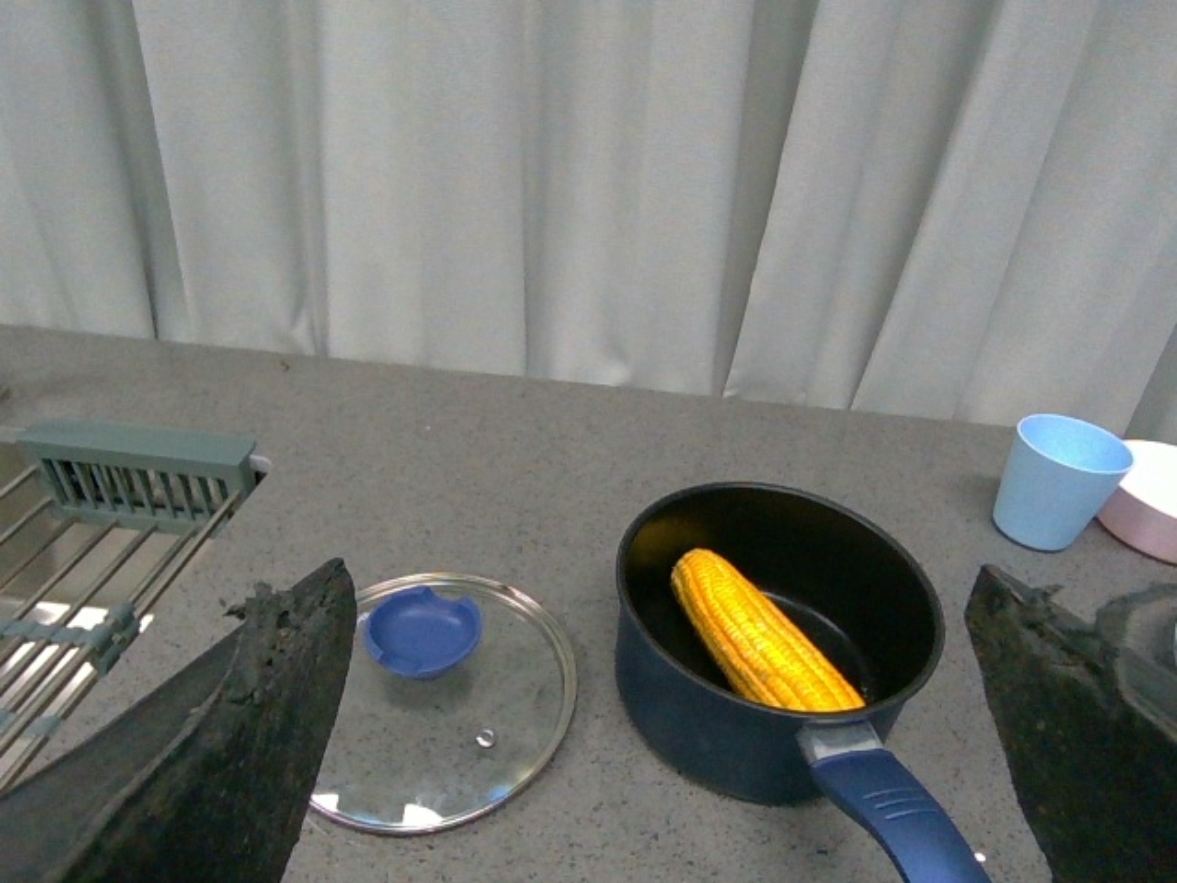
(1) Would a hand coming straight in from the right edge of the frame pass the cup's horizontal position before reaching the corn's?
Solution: yes
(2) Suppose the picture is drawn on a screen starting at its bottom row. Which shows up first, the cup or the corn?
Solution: the corn
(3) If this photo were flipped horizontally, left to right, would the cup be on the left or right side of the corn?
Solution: left
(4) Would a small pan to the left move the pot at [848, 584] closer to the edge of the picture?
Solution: yes
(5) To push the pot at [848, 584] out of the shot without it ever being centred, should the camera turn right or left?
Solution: left
